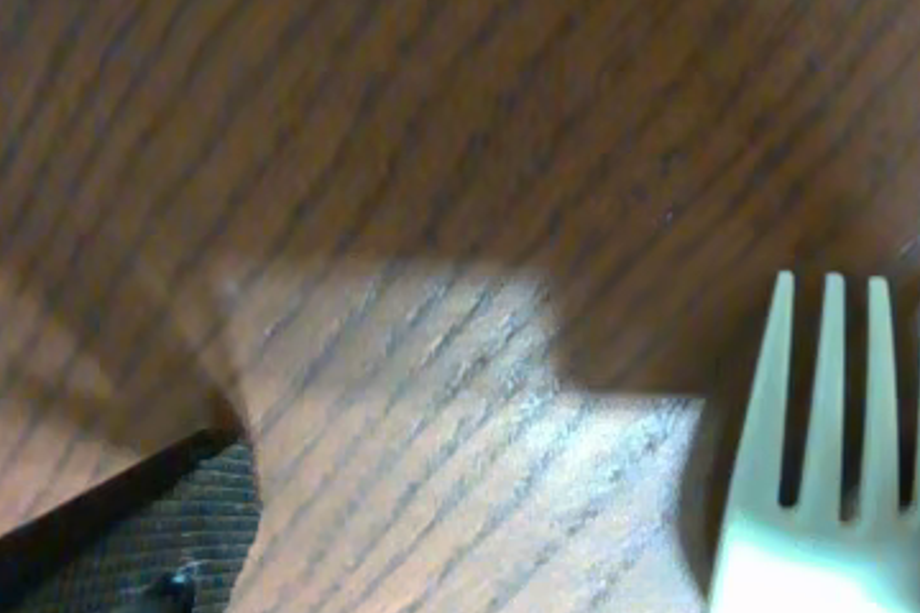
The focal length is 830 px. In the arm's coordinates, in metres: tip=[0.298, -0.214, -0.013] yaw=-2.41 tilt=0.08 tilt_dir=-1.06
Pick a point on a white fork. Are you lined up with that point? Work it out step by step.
White fork: pixel (831, 586)
Spot straight below the gripper: (581, 495)
Offset right in the picture ≈ 0.027 m
Offset up in the picture ≈ -0.004 m
Picture right, in the arm's axes = (cos(yaw), sin(yaw)) = (cos(-2.41), sin(-2.41)) = (-0.744, -0.668)
Picture up, in the arm's axes = (-sin(yaw), cos(yaw)) = (0.668, -0.744)
Move = offset right * picture right + offset up * picture up = 0.027 * (-0.744, -0.668) + (-0.004) * (0.668, -0.744) = (-0.023, -0.015) m
Goal = tip + move = (0.298, -0.214) + (-0.023, -0.015) = (0.275, -0.229) m
Length of the move = sqrt((-0.023)^2 + (-0.015)^2) = 0.027 m
Lined up (within 0.02 m)? 0.027 >= 0.02, so no
